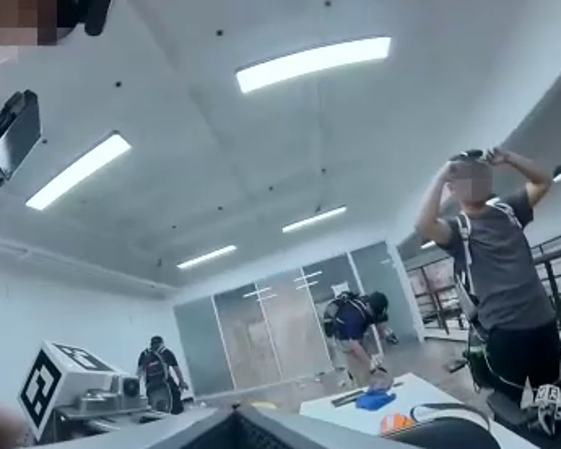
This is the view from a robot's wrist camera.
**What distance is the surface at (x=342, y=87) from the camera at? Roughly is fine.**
~294 cm

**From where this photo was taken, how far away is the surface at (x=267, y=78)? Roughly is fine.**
~172 cm

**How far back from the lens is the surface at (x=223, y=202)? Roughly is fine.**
~433 cm

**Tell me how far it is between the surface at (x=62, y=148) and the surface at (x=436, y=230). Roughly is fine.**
~335 cm

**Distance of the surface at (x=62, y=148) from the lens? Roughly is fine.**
~212 cm

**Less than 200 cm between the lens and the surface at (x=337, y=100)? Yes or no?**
no

